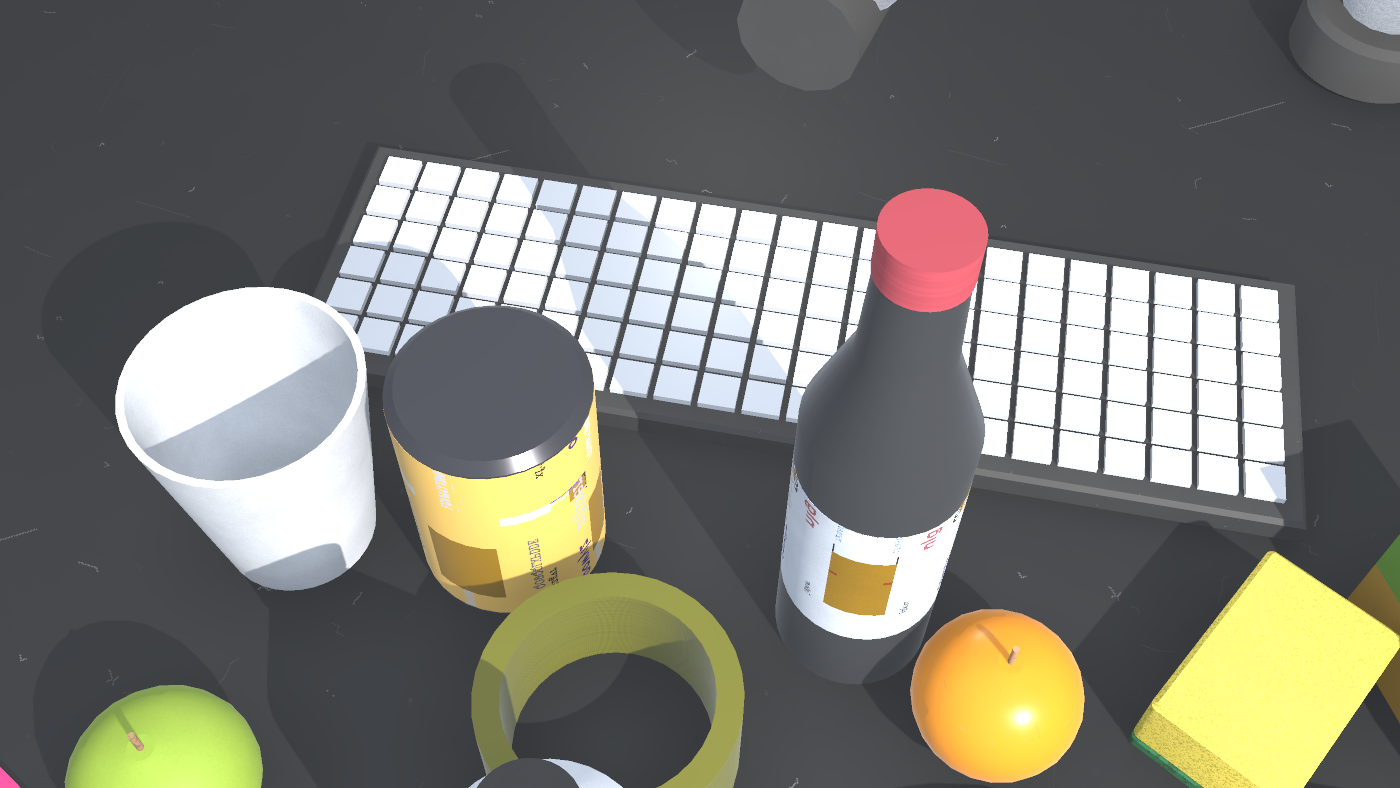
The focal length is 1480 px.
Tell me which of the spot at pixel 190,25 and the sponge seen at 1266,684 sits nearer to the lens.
the sponge seen at 1266,684

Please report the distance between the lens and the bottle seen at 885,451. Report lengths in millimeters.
447 mm

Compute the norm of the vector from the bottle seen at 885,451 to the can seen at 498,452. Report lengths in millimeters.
135 mm

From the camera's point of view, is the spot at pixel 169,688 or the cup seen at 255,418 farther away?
the cup seen at 255,418

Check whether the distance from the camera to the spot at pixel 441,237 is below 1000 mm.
yes

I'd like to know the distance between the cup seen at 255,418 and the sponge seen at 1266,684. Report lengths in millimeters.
400 mm

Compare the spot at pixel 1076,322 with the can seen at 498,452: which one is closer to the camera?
the can seen at 498,452

